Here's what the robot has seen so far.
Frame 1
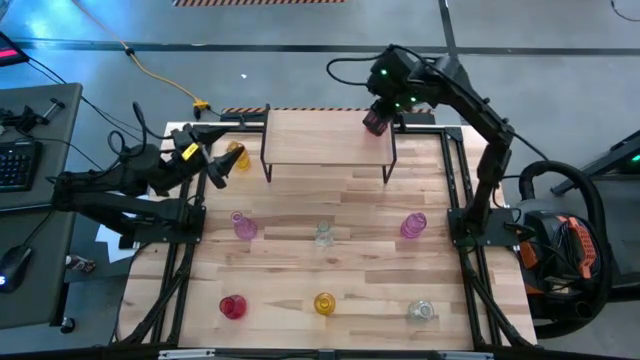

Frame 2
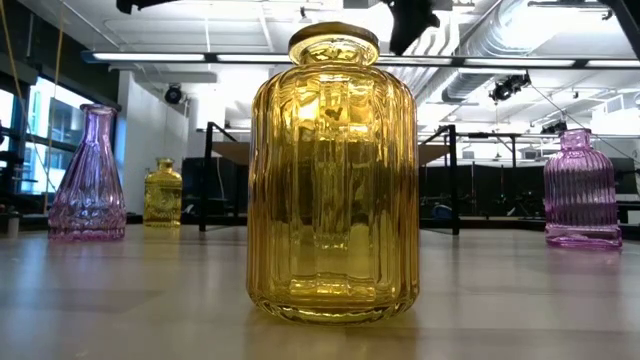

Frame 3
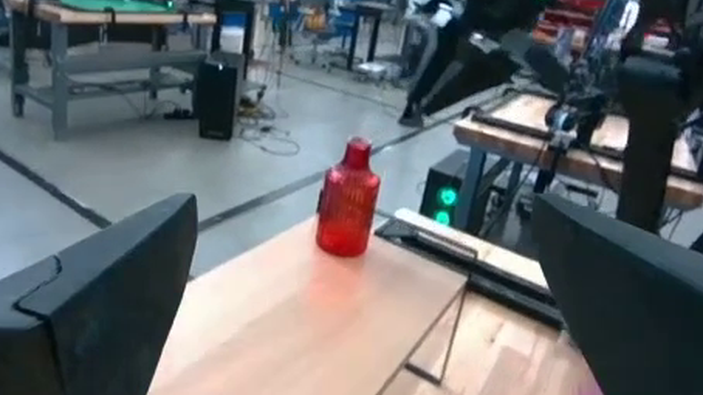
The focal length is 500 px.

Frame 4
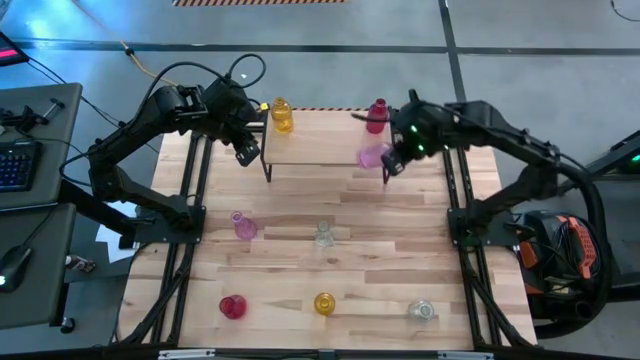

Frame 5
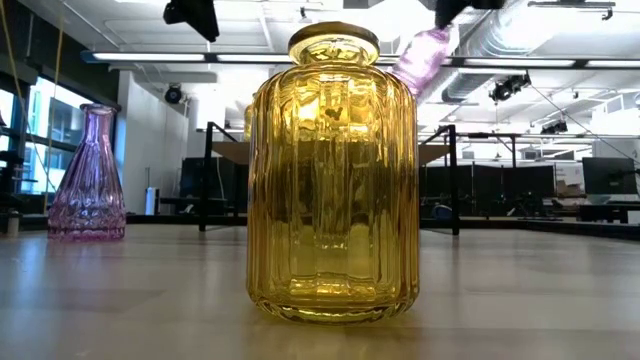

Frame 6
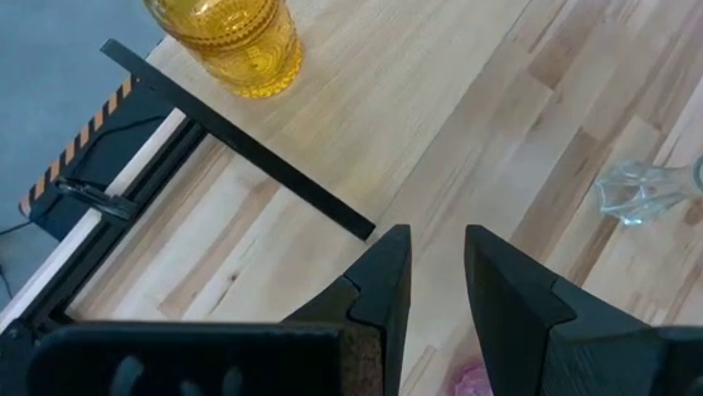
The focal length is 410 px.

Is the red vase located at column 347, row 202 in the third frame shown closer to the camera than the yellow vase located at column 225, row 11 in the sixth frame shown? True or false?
false
